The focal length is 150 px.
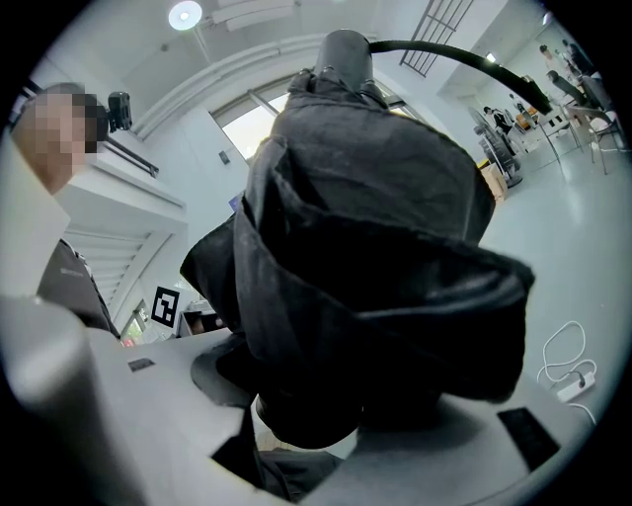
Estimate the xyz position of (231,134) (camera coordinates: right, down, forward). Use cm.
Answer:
(-134.1, -181.6, 180.4)

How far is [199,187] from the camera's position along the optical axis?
1.57 meters

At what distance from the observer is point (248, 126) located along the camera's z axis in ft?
6.05

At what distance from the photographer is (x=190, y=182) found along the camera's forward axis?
5.142ft

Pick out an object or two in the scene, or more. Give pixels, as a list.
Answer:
- umbrella (364, 247)
- white cable (568, 370)

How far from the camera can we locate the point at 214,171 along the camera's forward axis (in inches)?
63.07

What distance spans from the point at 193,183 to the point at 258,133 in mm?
1202

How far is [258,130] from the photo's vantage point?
6.084 feet

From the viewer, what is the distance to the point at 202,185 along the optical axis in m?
1.58

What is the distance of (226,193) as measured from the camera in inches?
62.61

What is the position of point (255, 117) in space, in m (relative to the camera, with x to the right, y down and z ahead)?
(-1.022, -2.211, 1.875)

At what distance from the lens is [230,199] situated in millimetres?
1587
